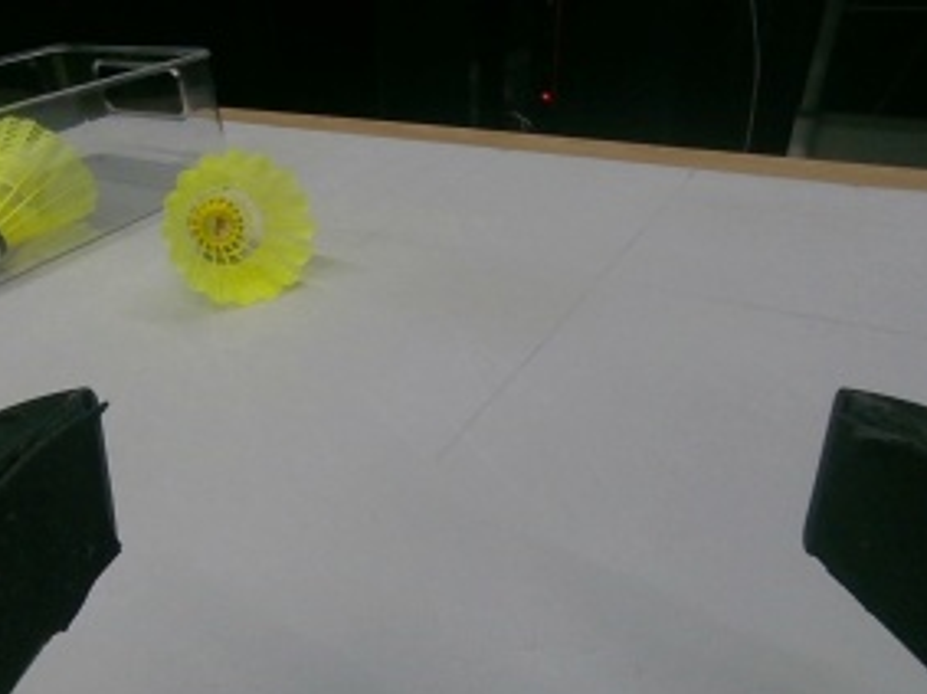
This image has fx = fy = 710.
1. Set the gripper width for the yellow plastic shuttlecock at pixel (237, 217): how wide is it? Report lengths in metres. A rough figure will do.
Around 0.06 metres, I'd say.
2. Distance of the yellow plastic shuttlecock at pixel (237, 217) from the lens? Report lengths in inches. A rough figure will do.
12 inches from the camera.
